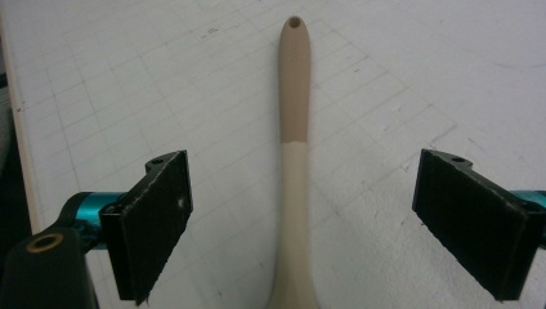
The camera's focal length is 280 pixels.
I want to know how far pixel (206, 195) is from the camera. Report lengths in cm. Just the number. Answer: 16.1
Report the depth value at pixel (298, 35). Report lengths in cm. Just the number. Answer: 21.1
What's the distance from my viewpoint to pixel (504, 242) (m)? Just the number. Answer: 0.062
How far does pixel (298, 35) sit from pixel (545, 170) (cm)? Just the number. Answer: 17.2
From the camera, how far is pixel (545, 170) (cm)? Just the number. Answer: 15.0
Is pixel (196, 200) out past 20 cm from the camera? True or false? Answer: False
